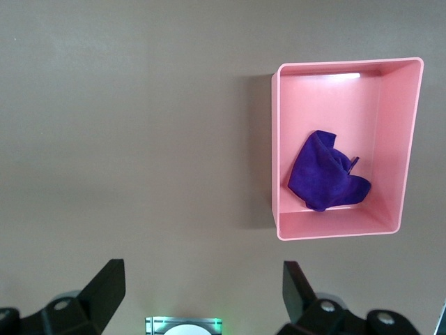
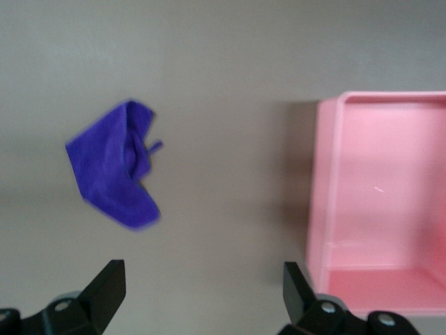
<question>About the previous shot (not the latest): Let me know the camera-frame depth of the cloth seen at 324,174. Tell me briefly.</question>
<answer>It's about 21.8 in away.</answer>
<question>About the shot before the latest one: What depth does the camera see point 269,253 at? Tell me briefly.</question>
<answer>Somewhere near 25.4 in.</answer>
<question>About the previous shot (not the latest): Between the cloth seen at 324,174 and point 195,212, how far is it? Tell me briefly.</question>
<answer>That's roughly 11.5 in.</answer>
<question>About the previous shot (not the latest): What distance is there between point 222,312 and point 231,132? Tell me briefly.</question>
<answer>roughly 18.2 in</answer>
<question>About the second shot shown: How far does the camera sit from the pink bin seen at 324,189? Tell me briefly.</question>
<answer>It's 15.4 in away.</answer>
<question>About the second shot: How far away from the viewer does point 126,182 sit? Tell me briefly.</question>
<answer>Roughly 17.2 in from the viewpoint.</answer>
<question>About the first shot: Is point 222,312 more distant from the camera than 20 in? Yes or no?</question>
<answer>yes</answer>
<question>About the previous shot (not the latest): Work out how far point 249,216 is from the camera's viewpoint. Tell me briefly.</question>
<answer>I'd estimate 24.3 in.</answer>
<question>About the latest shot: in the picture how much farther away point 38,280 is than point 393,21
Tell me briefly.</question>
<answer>Looks like 4.1 in.</answer>
